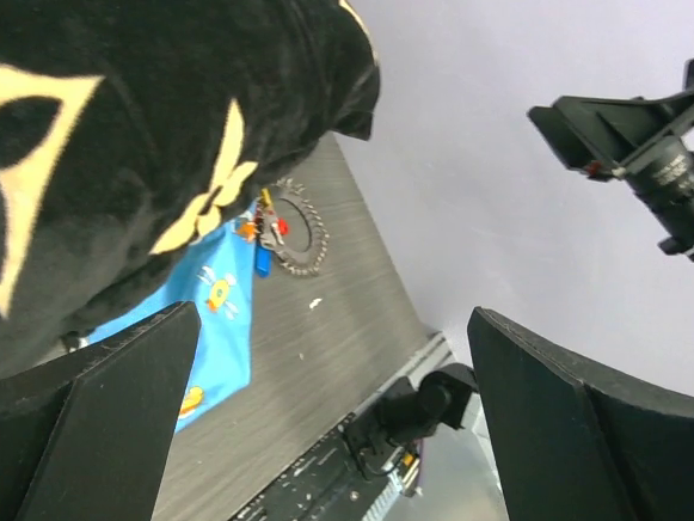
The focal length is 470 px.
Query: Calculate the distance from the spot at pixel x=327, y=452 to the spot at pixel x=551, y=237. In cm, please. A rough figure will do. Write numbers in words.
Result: Fifty-three centimetres
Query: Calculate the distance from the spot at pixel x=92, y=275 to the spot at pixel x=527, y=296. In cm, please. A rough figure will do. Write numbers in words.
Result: Seventy-four centimetres
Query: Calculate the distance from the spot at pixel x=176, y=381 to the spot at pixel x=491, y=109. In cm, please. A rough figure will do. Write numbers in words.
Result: Eighty-two centimetres
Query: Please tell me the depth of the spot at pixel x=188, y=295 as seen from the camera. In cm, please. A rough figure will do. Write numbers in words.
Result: Forty-six centimetres
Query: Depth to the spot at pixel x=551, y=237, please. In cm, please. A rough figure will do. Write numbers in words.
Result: Eighty-one centimetres
